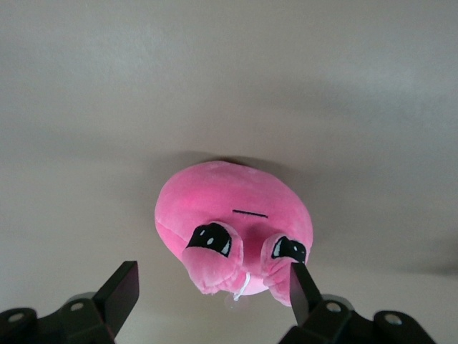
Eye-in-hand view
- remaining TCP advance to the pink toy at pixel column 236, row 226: 98 mm.
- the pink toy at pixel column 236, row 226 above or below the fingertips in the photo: Above.
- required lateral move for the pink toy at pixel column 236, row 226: Right.
